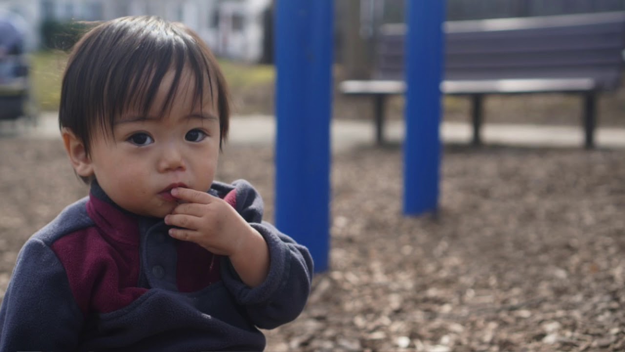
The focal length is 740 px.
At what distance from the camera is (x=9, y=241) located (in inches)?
157

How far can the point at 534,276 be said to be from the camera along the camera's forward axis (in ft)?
10.5

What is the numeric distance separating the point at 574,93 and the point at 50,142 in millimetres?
5553

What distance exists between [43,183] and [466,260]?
3.67 metres

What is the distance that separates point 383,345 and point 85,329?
1199 millimetres

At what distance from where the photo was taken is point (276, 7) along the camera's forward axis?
10.9 ft

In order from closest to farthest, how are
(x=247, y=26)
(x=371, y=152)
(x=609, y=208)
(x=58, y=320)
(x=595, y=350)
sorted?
(x=58, y=320)
(x=595, y=350)
(x=609, y=208)
(x=371, y=152)
(x=247, y=26)

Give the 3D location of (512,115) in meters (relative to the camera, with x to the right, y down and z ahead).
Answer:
(2.85, -0.86, 10.52)

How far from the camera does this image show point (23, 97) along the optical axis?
915 centimetres

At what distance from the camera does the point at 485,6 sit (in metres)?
14.6

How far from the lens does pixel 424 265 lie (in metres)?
3.52

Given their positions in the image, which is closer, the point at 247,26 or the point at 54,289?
the point at 54,289

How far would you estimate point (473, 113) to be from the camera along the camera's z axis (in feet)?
25.5

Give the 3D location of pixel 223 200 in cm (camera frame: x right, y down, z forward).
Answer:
(-20, 6, 167)

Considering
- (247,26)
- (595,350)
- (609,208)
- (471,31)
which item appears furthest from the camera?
(247,26)

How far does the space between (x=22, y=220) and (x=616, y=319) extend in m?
3.52

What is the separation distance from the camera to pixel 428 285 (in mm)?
3217

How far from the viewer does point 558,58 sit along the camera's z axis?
802cm

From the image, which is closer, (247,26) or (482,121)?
(482,121)

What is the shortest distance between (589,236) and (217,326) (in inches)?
106

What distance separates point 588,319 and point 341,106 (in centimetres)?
914

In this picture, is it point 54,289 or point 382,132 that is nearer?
point 54,289

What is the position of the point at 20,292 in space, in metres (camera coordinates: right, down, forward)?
(-0.61, 0.24, 1.54)
